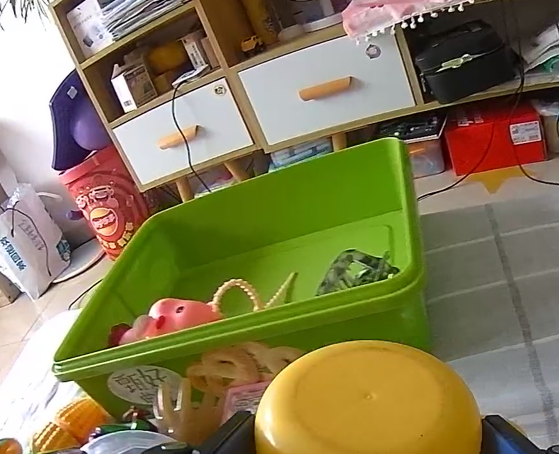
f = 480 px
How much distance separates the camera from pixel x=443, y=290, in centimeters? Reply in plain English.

The distance between the lens and pixel x=443, y=290 is 28.6 centimeters.

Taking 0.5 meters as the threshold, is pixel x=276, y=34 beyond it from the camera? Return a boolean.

true

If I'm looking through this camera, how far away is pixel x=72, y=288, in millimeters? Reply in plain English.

From the lens, pixel x=72, y=288 is about 1505 millimeters away.

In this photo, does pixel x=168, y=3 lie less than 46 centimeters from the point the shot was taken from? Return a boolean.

false

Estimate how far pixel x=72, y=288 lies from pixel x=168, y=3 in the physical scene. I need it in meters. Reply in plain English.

Pixel x=168, y=3 and pixel x=72, y=288 are 0.968 meters apart.

